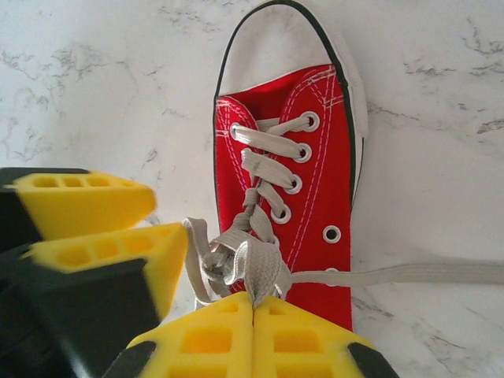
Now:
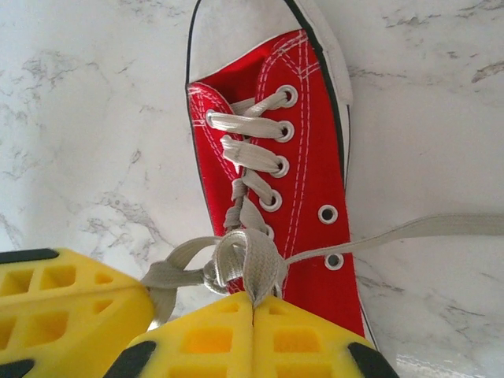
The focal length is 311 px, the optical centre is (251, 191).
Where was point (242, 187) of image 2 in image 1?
[255, 196]
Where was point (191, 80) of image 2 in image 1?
[221, 93]
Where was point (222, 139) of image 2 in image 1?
[242, 151]
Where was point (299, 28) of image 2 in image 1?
[329, 63]
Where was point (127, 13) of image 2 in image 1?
[165, 22]
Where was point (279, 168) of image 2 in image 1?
[293, 185]
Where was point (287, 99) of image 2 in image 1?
[309, 124]
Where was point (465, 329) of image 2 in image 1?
[446, 360]
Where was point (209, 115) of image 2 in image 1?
[233, 127]
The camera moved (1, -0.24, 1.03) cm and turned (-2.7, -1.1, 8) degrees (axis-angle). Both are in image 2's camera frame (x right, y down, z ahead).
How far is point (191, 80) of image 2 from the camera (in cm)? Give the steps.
In image 1: (221, 93)
Lens distortion: small
Corrected for the turn = (221, 93) rotated by (2.7, 1.1, -8) degrees = (212, 82)
Parallax in x = 212 − 191 = 21 px
Pixels from centre = 212 − 251 = -39 px
Depth = (focal length × move right − pixels from centre × move ahead) / parallax = (311 × 1 − (-39) × 1.03) / 21 = (311 − (-40.17)) / 21 = 351.17 / 21 = 16.7 cm
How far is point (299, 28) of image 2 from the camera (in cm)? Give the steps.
In image 1: (329, 63)
Lens distortion: small
Corrected for the turn = (329, 63) rotated by (2.7, 1.1, -8) degrees = (317, 35)
Parallax in x = 317 − 299 = 18 px
Pixels from centre = 317 − 251 = 66 px
Depth = (focal length × move right − pixels from centre × move ahead) / parallax = (311 × 1 − 66 × 1.03) / 18 = (311 − 67.98) / 18 = 243.02 / 18 = 13.5 cm
